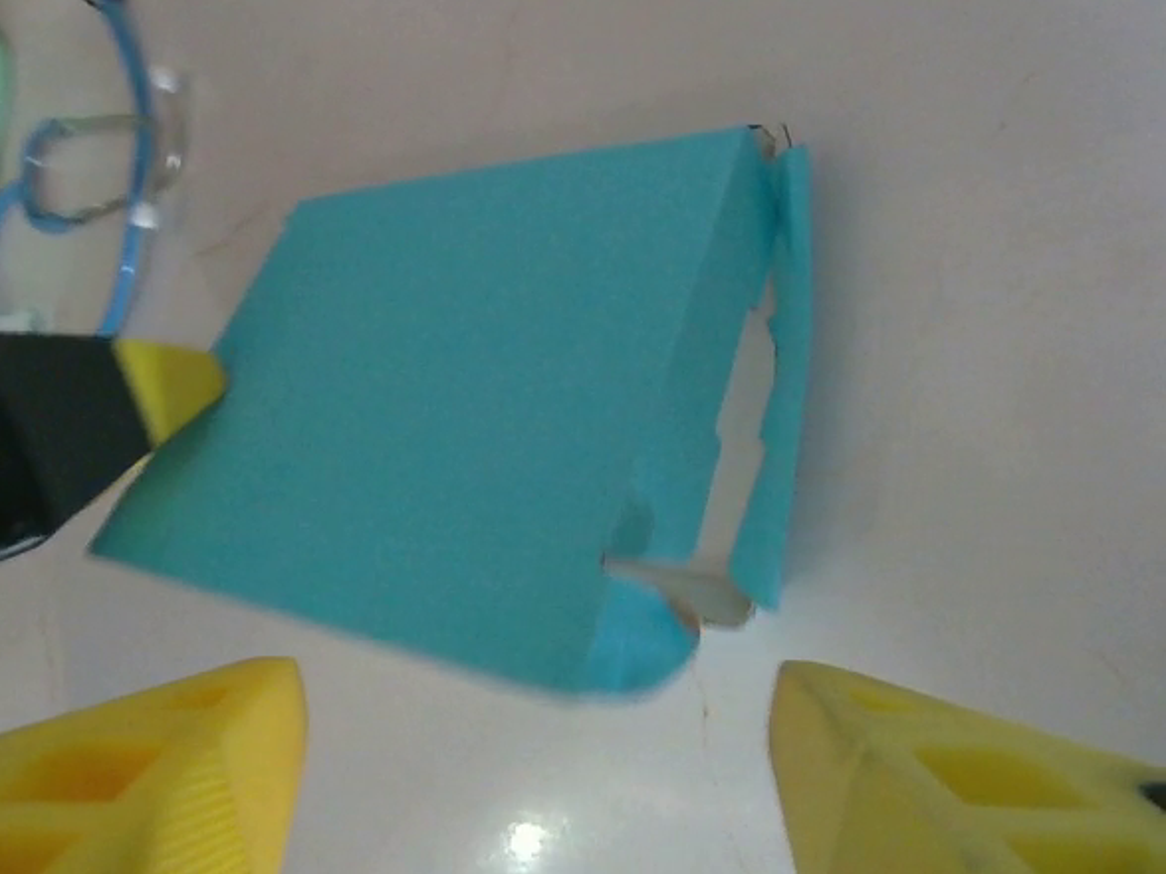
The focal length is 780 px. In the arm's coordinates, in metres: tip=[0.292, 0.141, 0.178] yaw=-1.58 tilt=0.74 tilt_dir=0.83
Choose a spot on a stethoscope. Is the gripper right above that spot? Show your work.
Stethoscope: pixel (137, 205)
Going straight down, the gripper lands at: (846, 535)
Gap right in the image ≈ -0.357 m
Gap up in the image ≈ 0.147 m
Image right, in the arm's axes = (cos(yaw), sin(yaw)) = (cos(-1.58), sin(-1.58)) = (-0.009, -1.000)
Image up, in the arm's axes = (-sin(yaw), cos(yaw)) = (1.000, -0.009)
Move = gap right × image right + gap up × image up = -0.357 × (-0.009, -1.000) + 0.147 × (1.000, -0.009) = (0.150, 0.356) m
New position = tip + move = (0.292, 0.141) + (0.150, 0.356) = (0.442, 0.497) m
Length of the move = √(0.150² + 0.356²) = 0.386 m
Lined up (within 0.02 m)? 0.386 ≥ 0.02, so no
